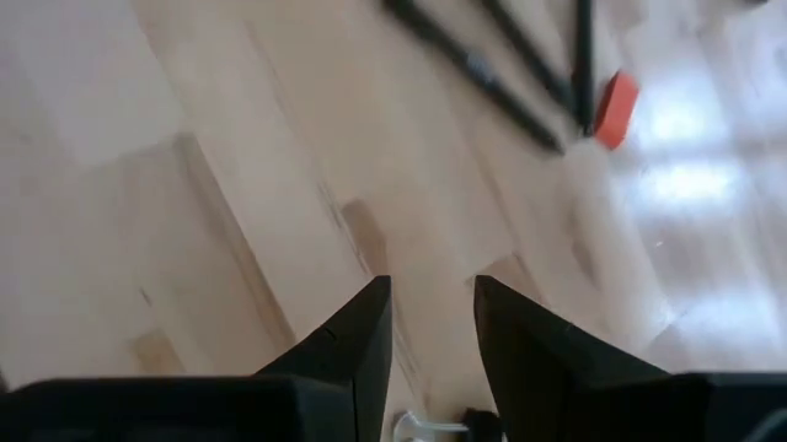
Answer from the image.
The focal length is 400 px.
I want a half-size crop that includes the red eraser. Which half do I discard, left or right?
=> left
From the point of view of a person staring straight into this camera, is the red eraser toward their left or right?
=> left
